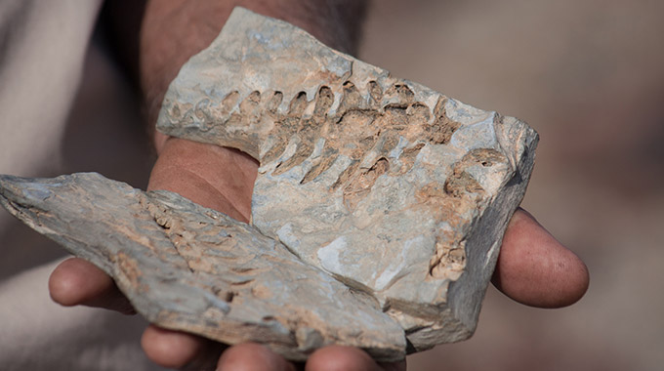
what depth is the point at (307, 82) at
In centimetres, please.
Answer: About 28.4 centimetres.
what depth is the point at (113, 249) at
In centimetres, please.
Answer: About 23.2 centimetres.
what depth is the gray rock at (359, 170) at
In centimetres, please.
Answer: About 26.8 centimetres.
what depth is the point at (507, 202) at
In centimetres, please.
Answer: About 25.8 centimetres.
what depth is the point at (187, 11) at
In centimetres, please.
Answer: About 35.9 centimetres.
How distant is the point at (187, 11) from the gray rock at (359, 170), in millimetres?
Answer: About 128 millimetres.
